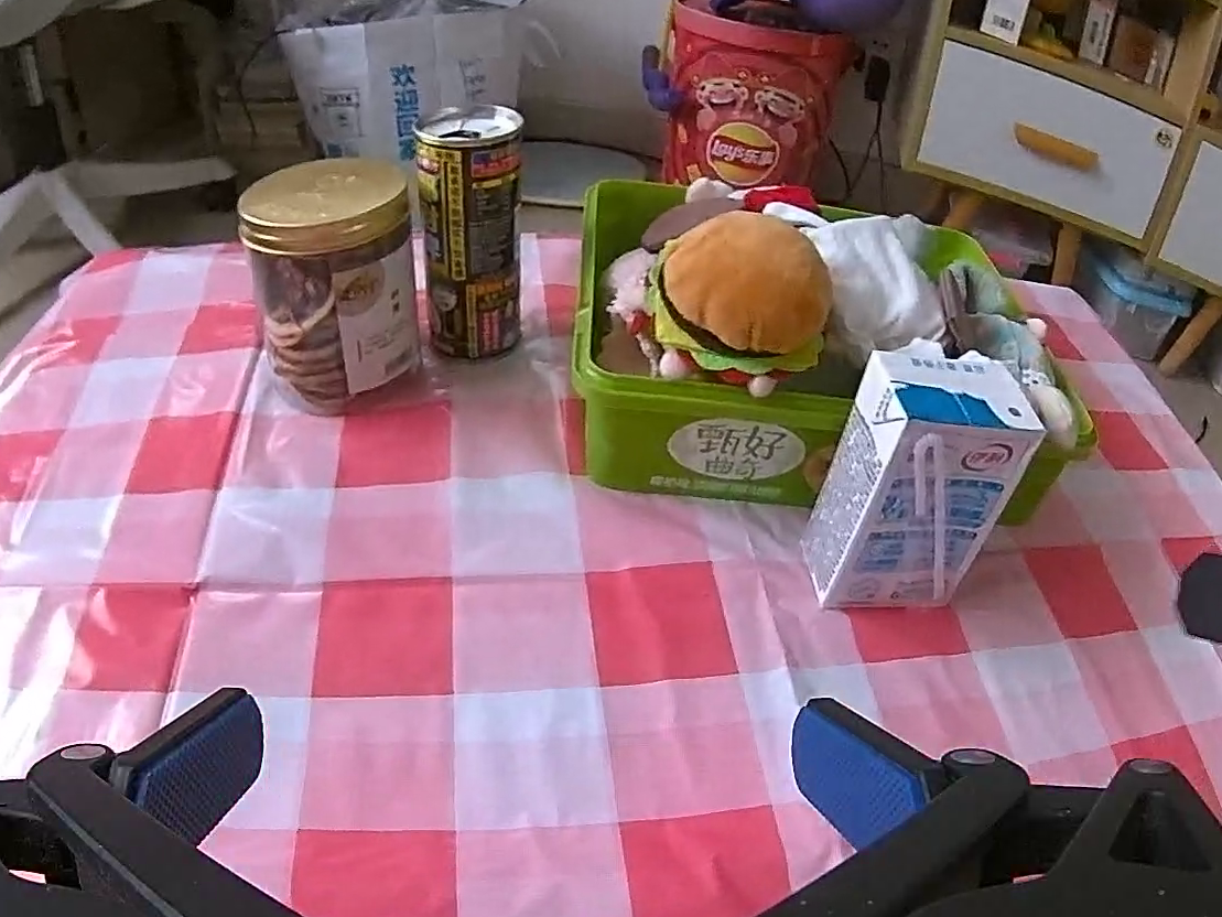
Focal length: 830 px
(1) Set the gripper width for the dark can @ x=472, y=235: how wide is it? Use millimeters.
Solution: 47 millimeters
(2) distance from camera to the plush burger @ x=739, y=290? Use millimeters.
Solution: 295 millimeters
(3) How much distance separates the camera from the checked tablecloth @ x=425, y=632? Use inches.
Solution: 12.7 inches
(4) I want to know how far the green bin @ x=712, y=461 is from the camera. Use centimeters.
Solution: 35.5 centimeters
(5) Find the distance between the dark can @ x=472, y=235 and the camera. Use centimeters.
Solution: 38.6 centimeters
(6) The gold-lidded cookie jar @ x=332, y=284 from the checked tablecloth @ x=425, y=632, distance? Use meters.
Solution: 0.163 meters
